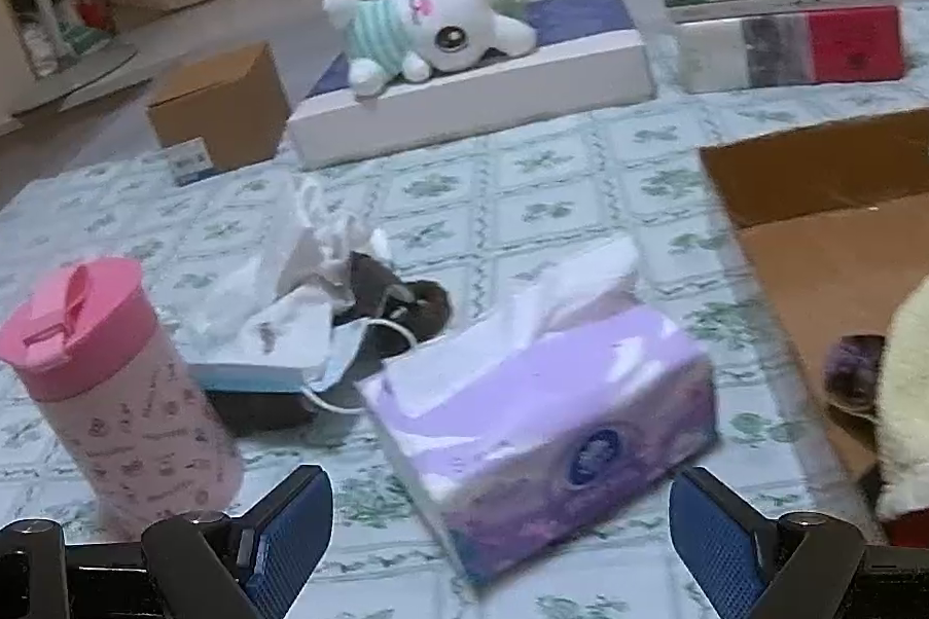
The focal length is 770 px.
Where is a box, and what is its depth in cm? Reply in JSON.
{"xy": [860, 214], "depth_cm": 47.7}
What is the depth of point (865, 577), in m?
0.081
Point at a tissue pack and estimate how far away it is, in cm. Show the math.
Location: (597, 409)
Opposite edges: (516, 350), (606, 515)
Apparent size = √((606 - 516)² + (515 - 350)²) = 188 px
Real size ≈ 8.3 cm
Distance = focal length × real size / apparent size = 770 × 8.3 / 188 = 34.0 cm
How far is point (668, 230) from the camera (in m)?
0.521
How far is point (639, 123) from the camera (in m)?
0.662
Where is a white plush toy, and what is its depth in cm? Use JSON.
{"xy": [426, 24], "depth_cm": 70.0}
